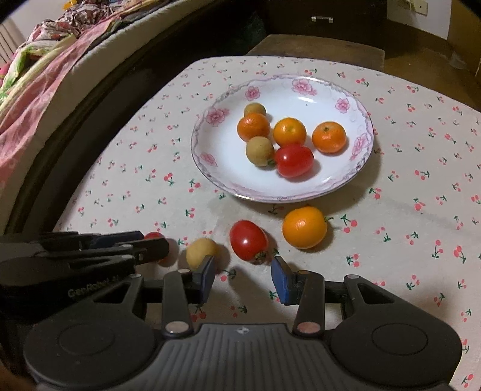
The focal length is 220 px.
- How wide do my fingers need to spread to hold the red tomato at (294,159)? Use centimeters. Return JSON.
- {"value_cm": 3.4}
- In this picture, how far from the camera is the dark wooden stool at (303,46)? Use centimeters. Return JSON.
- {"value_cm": 36.2}
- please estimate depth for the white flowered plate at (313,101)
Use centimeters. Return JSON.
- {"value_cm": 24.1}
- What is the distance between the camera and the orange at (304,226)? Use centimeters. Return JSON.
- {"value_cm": 16.1}
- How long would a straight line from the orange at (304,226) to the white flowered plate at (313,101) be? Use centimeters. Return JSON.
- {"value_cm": 16.9}
